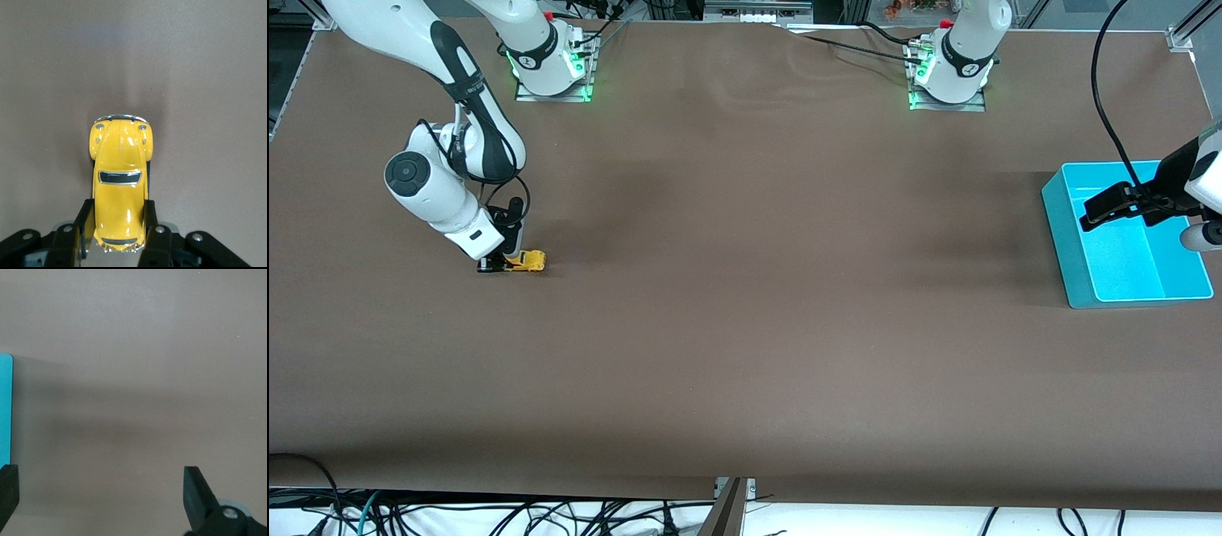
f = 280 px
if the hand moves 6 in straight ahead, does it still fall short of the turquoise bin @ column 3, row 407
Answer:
Yep.
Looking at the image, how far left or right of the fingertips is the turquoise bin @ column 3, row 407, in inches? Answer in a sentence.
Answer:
My estimate is 8.1 in left.
